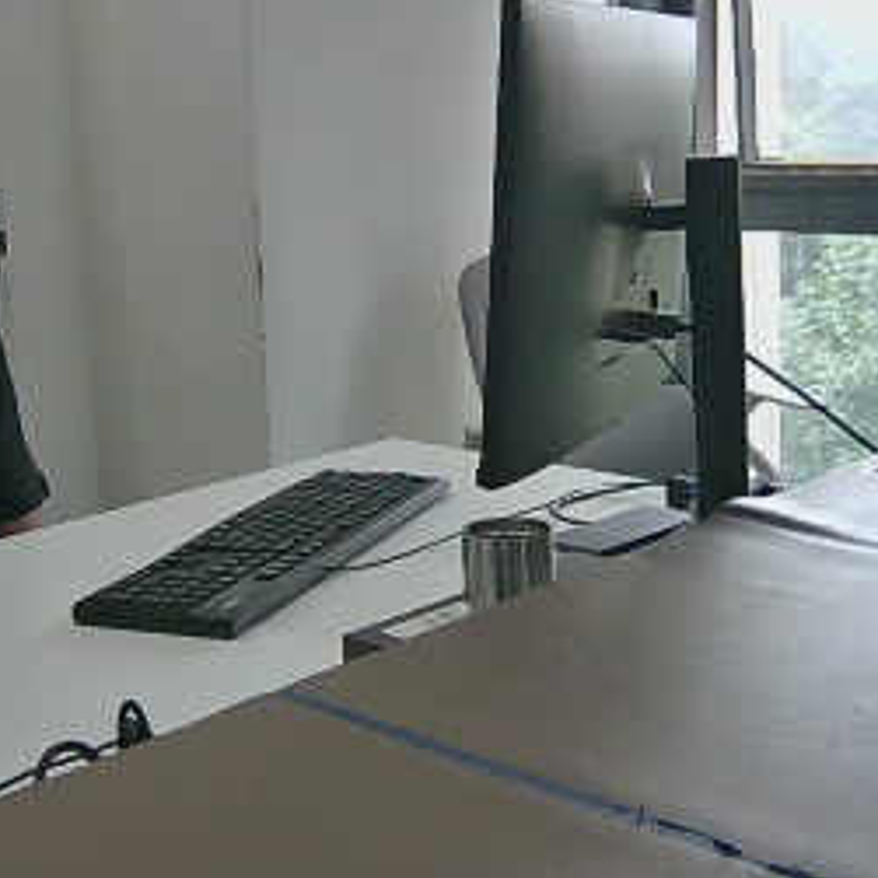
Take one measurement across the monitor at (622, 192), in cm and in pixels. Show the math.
Physical size ≈ 31.7 cm
Opposite edges: (613, 425), (629, 12)
Apparent size = √((629 - 613)² + (425 - 12)²) = 413 px
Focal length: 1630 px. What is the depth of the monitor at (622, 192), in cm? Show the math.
Depth = focal length · physical size / apparent size = 1630 · 31.7 / 413 = 125.1 cm
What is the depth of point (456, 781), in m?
0.698
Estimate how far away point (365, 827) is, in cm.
65.9
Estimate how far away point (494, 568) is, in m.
1.008
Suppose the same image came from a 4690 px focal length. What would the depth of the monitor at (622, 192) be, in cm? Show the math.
Depth = focal length · physical size / apparent size = 4690 · 31.7 / 413 = 360.0 cm
